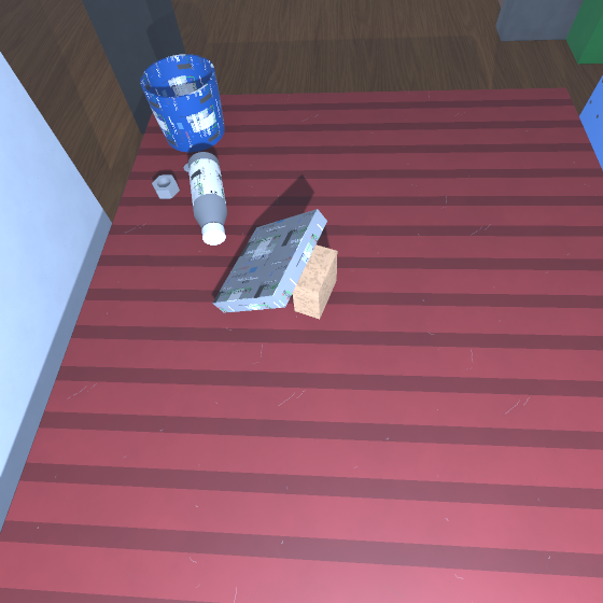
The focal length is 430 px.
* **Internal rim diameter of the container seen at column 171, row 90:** 10 centimeters
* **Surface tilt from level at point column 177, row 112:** 87°
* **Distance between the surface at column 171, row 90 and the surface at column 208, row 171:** 20 centimeters
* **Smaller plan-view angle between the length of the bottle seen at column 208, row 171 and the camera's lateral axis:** 78°
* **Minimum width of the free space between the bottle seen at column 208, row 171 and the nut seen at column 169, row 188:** 2 centimeters
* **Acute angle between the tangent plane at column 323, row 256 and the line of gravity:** 90°
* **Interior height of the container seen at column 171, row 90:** 10 centimeters
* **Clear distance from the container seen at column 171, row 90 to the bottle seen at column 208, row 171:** 6 centimeters
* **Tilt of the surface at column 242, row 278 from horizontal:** 37°
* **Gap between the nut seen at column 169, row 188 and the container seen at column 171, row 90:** 7 centimeters
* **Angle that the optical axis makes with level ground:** 59°
